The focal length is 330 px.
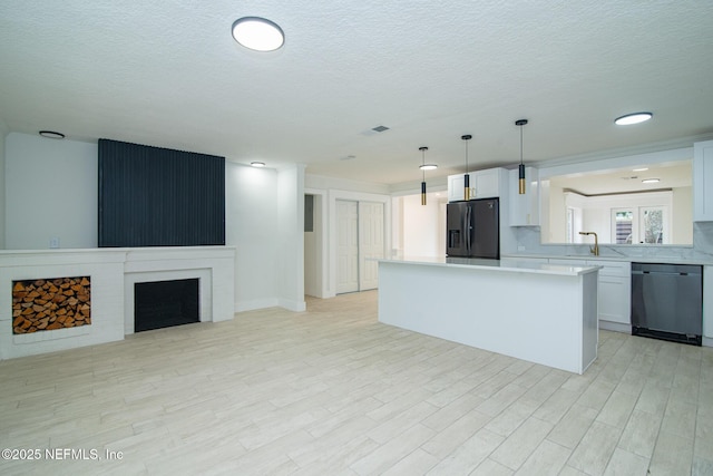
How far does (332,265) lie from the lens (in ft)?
22.8

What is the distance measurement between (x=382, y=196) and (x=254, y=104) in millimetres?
5096

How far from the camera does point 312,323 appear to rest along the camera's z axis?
15.7ft

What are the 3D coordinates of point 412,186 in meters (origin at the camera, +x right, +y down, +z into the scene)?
(1.28, -1.17, 7.59)

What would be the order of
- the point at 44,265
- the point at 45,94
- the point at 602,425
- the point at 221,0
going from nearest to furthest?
the point at 221,0, the point at 602,425, the point at 45,94, the point at 44,265

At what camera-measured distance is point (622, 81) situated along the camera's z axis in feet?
8.51

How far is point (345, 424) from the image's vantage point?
220 cm

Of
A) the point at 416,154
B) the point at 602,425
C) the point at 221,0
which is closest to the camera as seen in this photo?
the point at 221,0

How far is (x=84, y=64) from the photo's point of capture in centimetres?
234

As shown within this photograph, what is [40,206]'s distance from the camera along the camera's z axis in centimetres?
407

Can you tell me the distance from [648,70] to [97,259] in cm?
568

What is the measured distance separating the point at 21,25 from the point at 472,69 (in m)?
2.80

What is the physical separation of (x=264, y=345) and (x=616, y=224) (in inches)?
389

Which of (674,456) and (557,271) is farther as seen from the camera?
(557,271)

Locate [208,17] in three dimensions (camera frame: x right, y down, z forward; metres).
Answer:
(-0.81, -1.21, 1.83)

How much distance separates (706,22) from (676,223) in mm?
8140

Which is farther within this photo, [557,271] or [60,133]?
[60,133]

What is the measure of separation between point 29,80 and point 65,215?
2.19 metres

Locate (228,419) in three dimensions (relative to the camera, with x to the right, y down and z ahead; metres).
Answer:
(-0.87, 1.24, 2.27)

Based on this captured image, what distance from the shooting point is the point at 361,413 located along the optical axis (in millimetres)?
2336

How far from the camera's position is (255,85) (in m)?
2.65

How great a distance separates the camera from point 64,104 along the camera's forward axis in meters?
3.05

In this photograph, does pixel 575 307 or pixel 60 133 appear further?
pixel 60 133
